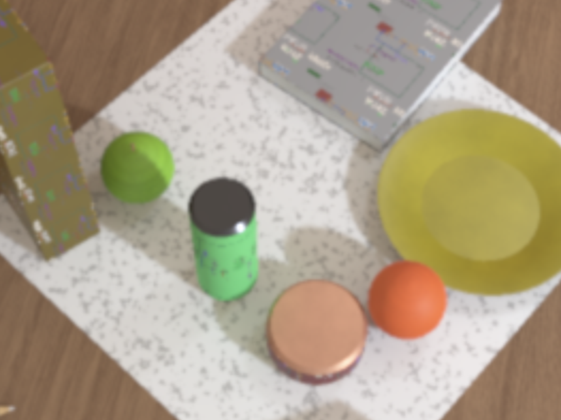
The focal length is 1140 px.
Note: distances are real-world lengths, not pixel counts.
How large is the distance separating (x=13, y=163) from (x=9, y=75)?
95mm

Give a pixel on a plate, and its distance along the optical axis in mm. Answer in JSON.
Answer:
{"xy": [483, 201], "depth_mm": 1039}

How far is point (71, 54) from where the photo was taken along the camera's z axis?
43.98 inches

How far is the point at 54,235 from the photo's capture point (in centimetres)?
98.2

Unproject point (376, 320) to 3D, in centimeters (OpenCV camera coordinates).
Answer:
(8.0, 9.2, 95.1)

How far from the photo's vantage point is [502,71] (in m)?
1.111

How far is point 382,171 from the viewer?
1035mm

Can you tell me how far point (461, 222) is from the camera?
3.376ft

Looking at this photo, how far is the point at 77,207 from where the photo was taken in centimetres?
96.9

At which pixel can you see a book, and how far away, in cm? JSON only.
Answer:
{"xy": [380, 39], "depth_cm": 109.8}

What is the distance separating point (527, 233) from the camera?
1.024 metres

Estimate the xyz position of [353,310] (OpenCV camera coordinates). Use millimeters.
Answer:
(61, 84, 956)

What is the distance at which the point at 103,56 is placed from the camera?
1.116 metres
